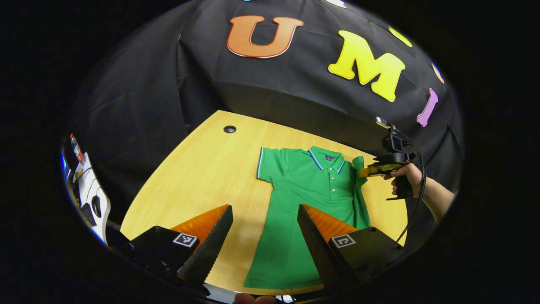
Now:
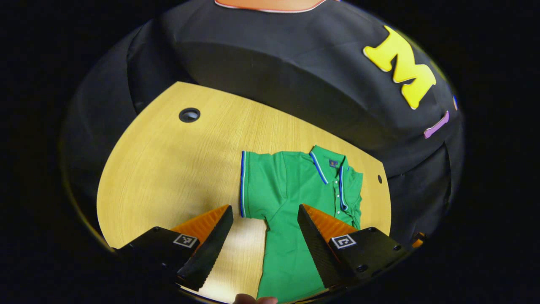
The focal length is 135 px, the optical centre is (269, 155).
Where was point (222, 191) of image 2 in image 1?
[247, 165]
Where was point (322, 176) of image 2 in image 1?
[317, 164]
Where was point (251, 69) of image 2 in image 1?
[263, 100]
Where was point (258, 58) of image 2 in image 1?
[266, 93]
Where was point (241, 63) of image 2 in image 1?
[257, 97]
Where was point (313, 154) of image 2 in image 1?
[310, 151]
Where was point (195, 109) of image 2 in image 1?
[232, 126]
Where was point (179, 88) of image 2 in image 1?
[221, 115]
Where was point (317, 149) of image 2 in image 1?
[315, 148]
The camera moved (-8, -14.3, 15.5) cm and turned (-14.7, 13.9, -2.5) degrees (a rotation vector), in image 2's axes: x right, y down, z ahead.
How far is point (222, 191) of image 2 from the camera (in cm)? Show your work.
Same point in image 1: (247, 165)
Lens distortion: too large to triangulate
Depth by eye: about 22.1 cm
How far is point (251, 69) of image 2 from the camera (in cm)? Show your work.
Same point in image 1: (263, 100)
Lens distortion: too large to triangulate
Depth by eye: about 26.7 cm
